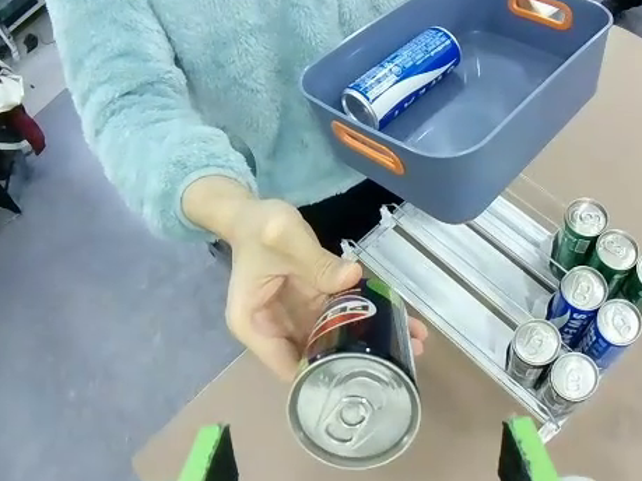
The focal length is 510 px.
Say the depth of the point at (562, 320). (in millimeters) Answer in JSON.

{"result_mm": 516}

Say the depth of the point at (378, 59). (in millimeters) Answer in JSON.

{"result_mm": 494}

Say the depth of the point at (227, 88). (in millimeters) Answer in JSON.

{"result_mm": 569}

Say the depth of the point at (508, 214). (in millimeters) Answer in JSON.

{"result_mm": 694}

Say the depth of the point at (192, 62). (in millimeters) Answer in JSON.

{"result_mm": 534}

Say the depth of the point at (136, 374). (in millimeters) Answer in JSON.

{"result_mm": 1737}

